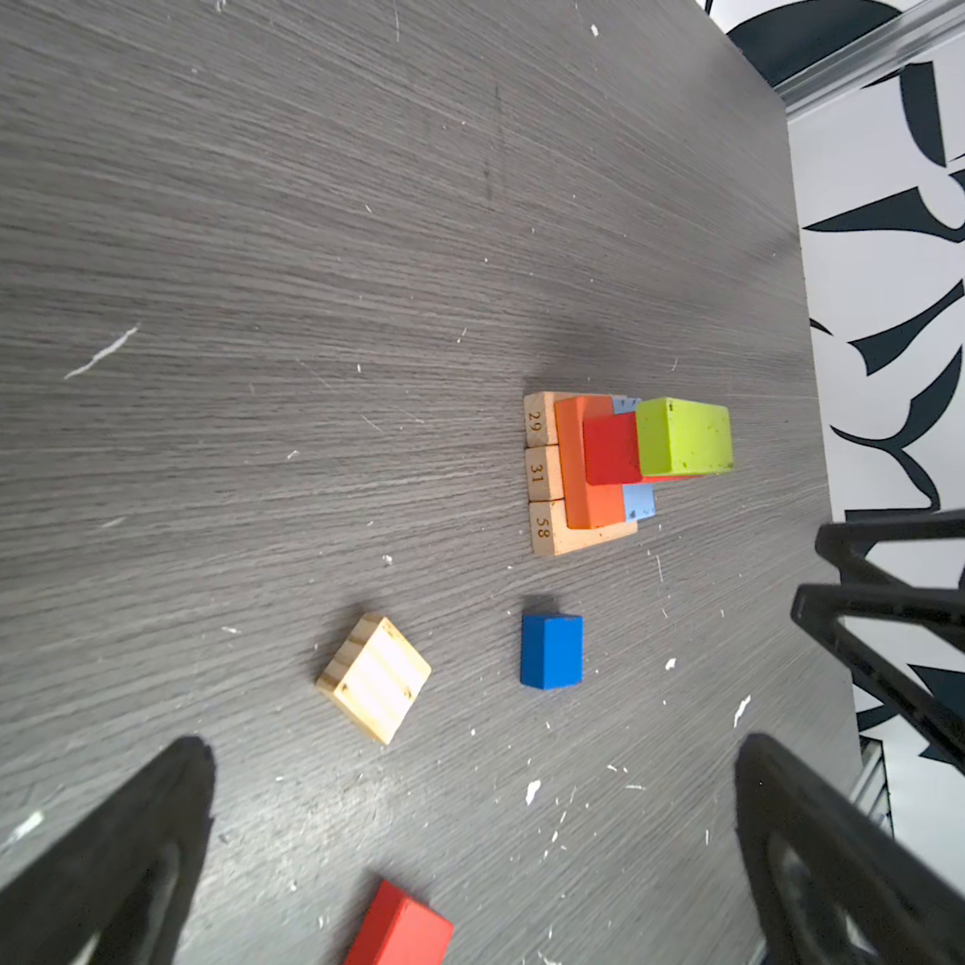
* **left/right shift for the lime green block at 683,438:** right 9.3 centimetres
* **axial distance tip to the lime green block at 683,438:** 14.3 centimetres
